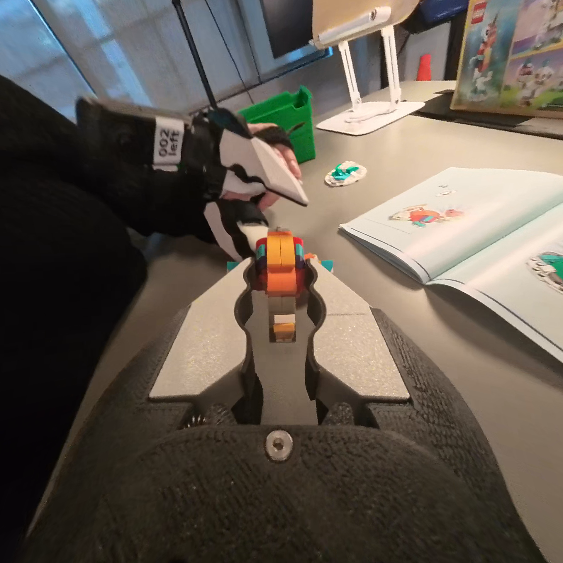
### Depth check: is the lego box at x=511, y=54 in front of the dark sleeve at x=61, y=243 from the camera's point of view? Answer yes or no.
No

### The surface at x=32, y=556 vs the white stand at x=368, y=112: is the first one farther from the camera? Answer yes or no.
No

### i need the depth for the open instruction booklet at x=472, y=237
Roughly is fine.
~20 cm

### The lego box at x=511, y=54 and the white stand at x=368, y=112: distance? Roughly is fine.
~28 cm

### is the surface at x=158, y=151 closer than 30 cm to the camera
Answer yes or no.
Yes

